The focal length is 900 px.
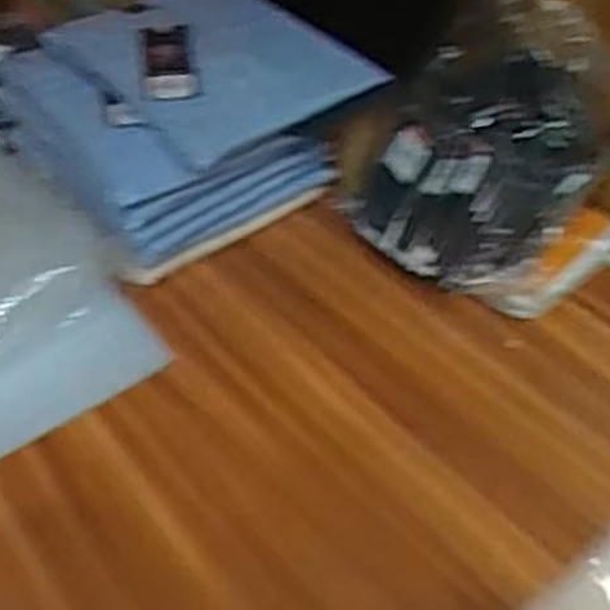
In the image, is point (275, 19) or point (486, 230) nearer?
point (486, 230)

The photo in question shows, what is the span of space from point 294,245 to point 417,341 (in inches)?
5.98

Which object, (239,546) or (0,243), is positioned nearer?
(239,546)

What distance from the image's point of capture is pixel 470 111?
0.769 m

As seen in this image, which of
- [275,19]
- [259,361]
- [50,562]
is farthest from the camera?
[275,19]

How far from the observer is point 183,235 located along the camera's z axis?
0.797m

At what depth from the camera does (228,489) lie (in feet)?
2.161

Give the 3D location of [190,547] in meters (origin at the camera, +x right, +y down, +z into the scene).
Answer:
(-0.080, 0.167, 0.632)

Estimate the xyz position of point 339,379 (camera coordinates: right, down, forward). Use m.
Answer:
(0.026, 0.059, 0.730)

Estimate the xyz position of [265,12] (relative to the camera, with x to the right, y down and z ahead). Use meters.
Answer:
(-0.039, -0.287, 0.868)

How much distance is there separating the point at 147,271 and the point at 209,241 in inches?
2.87

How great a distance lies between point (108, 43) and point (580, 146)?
422mm

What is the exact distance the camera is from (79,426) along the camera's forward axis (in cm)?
68.9

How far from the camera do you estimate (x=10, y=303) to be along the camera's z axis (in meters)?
0.716

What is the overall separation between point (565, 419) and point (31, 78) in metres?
0.549

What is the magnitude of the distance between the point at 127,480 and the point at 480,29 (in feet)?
1.607

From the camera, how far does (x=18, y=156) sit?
2.852 ft

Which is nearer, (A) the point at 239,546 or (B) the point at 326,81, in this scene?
(A) the point at 239,546

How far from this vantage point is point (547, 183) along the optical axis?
742 millimetres

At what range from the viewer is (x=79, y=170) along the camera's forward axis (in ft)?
2.590

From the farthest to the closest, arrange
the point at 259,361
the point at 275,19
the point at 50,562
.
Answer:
the point at 275,19 > the point at 259,361 > the point at 50,562

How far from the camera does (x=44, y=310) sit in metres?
0.724

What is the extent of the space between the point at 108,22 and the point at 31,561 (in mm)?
509
